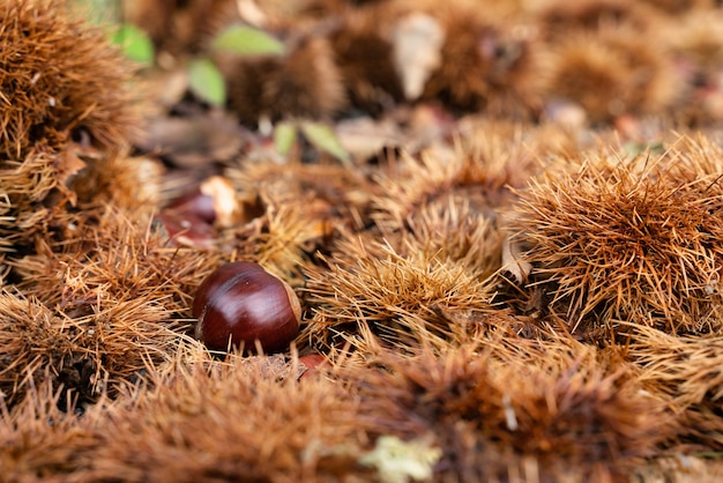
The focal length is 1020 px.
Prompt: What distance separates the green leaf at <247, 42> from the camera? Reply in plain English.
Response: I'd estimate 0.419 m.

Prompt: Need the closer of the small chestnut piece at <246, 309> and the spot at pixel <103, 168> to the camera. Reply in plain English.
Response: The small chestnut piece at <246, 309>.

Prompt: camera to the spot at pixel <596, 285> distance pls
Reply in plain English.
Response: I'd estimate 0.276 m.

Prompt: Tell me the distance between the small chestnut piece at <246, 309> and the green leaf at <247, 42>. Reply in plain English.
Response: Roughly 0.168 m in a straight line.

